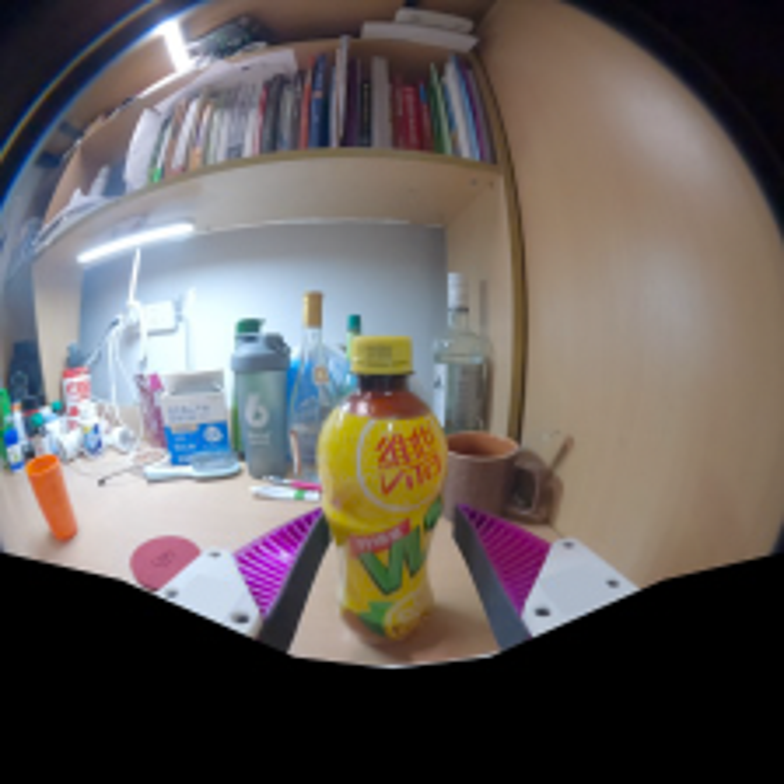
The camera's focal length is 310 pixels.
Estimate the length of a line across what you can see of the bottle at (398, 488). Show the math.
Real size ~ 5.6 cm
Endpoints: (323, 488), (442, 488)
Apparent size = 442 - 323 = 119 px
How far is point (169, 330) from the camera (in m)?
0.637
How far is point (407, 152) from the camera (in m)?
0.311
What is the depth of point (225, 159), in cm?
30.4
